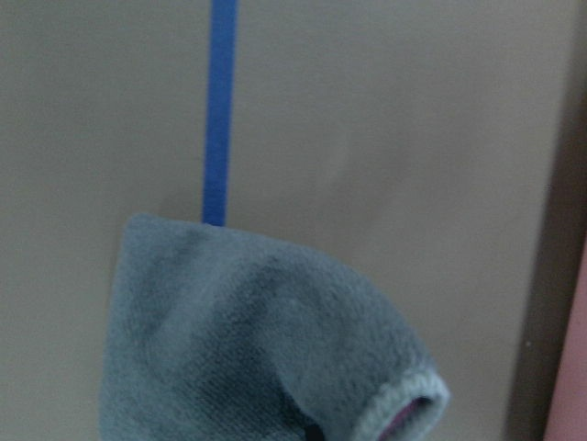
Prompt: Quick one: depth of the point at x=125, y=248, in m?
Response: Depth: 0.181 m.

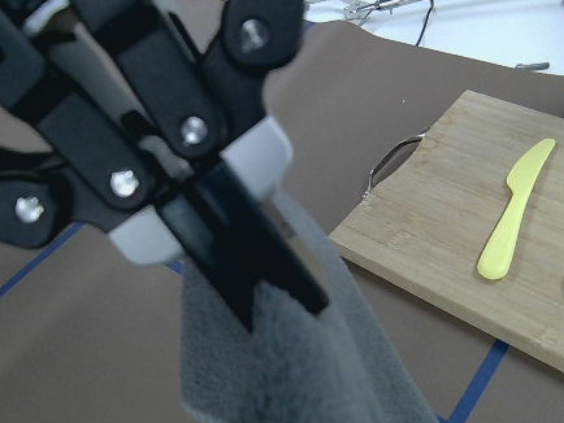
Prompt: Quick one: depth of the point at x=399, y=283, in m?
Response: Depth: 0.494 m.

